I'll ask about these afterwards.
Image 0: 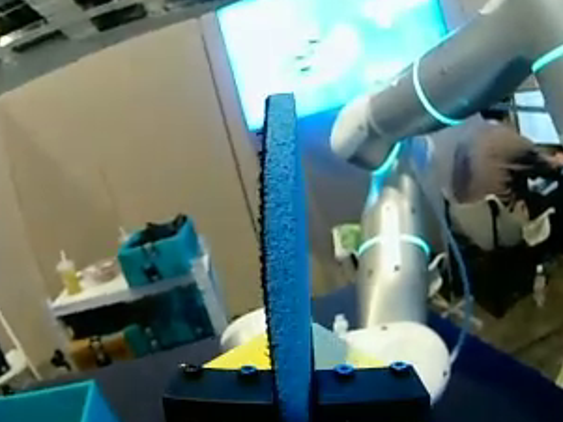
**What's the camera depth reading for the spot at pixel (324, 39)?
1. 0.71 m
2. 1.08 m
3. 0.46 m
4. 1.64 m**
4

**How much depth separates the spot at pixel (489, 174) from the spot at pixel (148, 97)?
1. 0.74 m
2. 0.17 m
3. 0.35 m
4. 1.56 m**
3

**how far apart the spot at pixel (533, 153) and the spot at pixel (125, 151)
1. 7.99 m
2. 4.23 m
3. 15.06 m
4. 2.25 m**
4

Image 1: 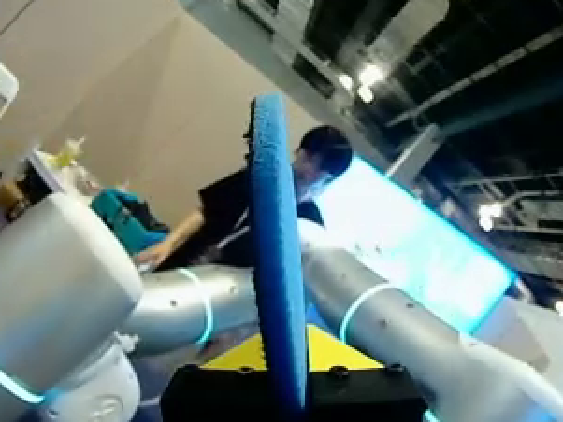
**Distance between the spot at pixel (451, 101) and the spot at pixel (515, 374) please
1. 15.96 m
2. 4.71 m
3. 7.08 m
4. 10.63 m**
3

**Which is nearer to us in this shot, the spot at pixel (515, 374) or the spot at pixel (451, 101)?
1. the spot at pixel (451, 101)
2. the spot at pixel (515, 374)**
2

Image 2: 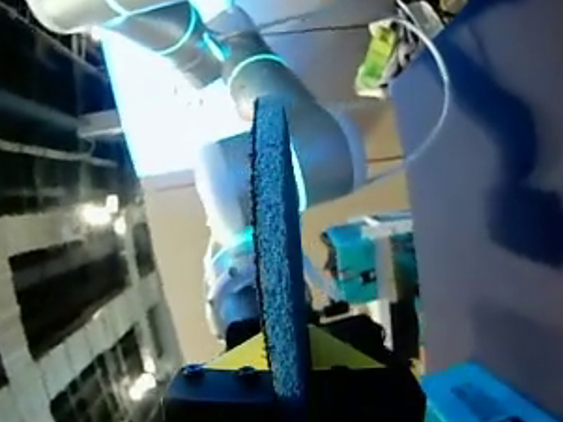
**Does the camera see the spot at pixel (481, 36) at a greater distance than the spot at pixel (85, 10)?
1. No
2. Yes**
2

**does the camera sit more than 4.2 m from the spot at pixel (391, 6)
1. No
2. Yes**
1

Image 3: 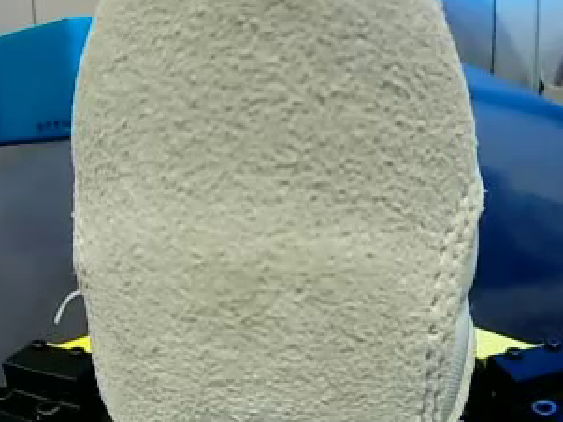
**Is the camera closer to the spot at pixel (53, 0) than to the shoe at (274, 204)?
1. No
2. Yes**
1

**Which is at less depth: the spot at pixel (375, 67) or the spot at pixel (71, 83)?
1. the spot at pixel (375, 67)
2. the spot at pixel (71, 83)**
1

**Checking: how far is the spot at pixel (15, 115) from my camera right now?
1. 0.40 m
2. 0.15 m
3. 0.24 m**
1

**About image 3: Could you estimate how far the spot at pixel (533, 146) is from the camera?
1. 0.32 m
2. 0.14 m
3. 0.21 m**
1

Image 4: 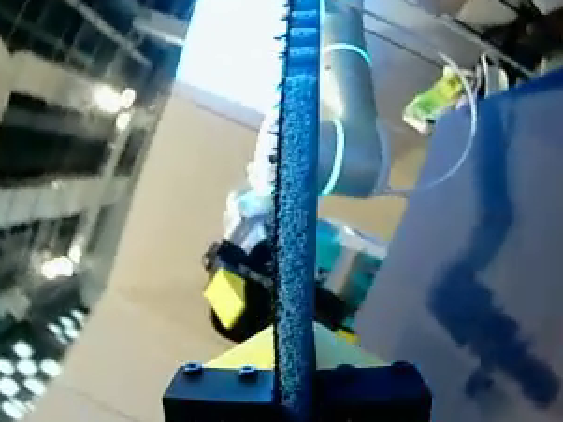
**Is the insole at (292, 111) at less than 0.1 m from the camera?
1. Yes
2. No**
1

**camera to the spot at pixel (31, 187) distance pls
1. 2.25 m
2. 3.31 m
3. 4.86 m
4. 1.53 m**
3

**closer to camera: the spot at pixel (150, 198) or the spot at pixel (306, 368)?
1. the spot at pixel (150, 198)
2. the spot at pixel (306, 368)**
2

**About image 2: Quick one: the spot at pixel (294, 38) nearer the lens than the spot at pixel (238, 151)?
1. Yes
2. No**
2

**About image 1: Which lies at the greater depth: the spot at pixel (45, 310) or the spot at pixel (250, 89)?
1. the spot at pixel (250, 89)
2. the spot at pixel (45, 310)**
1

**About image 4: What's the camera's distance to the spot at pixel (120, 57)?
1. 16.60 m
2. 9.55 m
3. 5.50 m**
3

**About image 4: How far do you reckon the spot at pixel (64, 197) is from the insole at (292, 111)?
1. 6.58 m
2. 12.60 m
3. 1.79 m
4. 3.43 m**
1

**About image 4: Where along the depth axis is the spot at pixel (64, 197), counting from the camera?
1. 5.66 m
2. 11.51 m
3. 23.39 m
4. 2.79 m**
1

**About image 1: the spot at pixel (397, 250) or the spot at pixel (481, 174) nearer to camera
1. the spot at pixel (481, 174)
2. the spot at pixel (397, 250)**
2

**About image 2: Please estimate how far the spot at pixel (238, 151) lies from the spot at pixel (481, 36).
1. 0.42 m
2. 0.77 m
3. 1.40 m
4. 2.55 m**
1

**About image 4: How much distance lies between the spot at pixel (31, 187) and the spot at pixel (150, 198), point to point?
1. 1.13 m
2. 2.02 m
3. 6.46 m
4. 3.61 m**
4

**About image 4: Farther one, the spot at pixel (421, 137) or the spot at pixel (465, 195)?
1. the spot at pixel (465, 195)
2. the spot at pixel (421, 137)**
2

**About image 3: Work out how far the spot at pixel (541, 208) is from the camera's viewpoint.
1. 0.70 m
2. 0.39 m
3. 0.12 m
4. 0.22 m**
4

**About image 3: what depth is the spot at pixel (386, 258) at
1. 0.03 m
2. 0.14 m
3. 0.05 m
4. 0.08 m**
3

